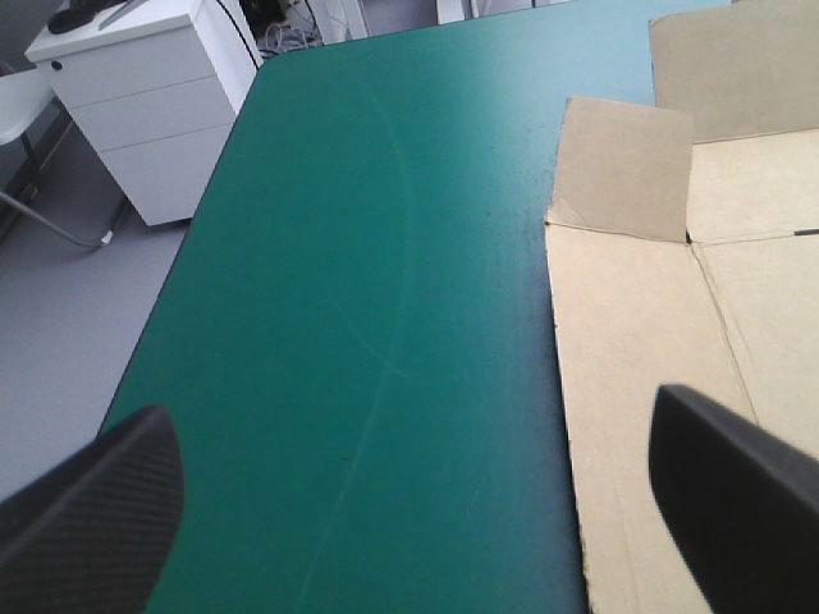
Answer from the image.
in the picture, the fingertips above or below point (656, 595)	above
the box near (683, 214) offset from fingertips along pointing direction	311 millimetres
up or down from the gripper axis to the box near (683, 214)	down
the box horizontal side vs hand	right
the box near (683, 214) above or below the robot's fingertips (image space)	above
